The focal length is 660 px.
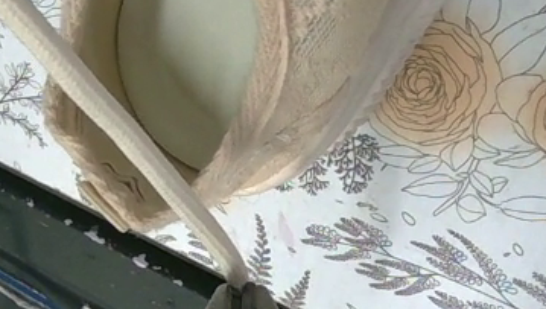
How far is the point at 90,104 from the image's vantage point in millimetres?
102

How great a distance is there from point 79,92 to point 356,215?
0.142m

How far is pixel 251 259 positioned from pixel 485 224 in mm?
93

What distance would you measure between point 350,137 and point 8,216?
19.1 centimetres

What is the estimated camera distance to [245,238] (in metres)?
0.254

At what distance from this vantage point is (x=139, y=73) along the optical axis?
18.6 cm

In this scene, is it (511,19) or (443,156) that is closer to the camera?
(511,19)

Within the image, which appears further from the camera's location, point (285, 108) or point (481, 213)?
point (481, 213)

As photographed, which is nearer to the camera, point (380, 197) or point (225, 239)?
point (225, 239)

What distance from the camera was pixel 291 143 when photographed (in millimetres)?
156

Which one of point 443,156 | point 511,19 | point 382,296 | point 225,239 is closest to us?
point 225,239

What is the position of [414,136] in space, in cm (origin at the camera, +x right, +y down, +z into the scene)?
(4.3, -0.5, 20.4)

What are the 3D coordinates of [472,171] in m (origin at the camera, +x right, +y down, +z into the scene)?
(0.060, 0.005, 0.200)

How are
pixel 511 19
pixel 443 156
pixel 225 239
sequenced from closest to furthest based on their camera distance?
pixel 225 239, pixel 511 19, pixel 443 156

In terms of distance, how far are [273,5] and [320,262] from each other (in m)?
0.134

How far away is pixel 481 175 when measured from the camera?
0.655 feet

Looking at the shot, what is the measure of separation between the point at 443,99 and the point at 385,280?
0.234 feet

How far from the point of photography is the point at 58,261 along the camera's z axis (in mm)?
316

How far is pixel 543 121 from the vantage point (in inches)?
7.27

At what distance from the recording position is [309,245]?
0.791ft

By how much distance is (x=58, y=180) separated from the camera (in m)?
0.291

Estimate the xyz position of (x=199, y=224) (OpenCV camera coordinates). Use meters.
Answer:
(-0.014, 0.014, 0.125)

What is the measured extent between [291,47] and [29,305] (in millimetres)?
265
